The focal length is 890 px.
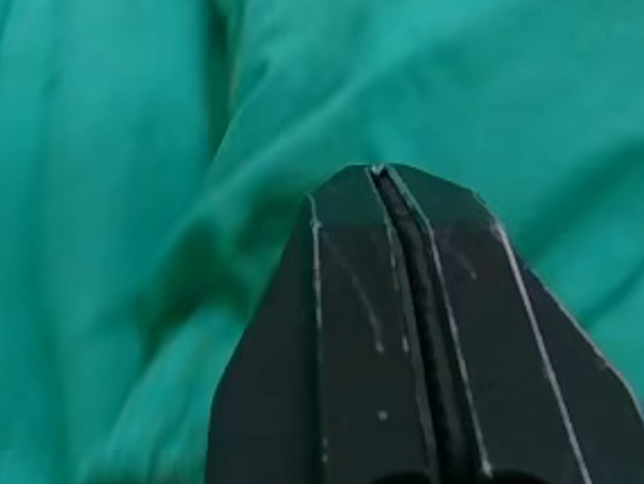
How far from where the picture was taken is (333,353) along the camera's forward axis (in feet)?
0.214

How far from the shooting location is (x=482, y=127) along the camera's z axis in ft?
0.354

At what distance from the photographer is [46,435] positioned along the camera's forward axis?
3.37 inches

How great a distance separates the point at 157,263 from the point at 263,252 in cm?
1.2

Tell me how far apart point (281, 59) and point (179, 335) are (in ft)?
0.115

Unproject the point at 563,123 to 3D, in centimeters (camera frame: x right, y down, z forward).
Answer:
(3.0, -1.5, 11.0)

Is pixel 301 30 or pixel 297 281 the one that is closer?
pixel 297 281

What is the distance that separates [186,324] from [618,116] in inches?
2.34

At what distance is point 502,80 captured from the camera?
0.113 m

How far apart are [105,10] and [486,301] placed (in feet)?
0.238

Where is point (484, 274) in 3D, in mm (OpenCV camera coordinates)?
(13, 2, 72)

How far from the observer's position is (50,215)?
0.099m

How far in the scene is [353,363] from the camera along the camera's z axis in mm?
65

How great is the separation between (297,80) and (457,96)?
0.021 meters

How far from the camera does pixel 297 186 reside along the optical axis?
98mm

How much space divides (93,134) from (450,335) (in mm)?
56

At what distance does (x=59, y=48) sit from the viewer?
11.2 centimetres

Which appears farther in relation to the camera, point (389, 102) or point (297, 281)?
point (389, 102)

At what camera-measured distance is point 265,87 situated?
10.3 centimetres

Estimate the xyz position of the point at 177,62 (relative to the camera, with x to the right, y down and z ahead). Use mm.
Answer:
(-19, -24, 114)
